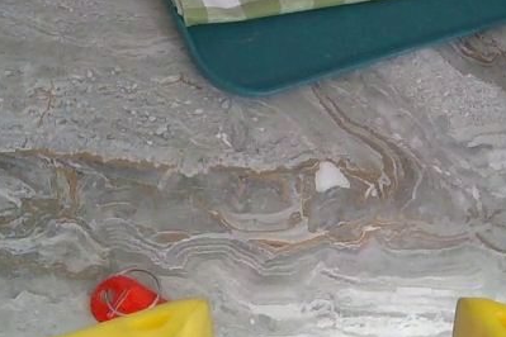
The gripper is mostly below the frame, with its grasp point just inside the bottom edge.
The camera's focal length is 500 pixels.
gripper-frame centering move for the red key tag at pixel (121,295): Left 9 centimeters and down 9 centimeters.
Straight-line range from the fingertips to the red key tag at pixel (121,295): 16 centimeters.
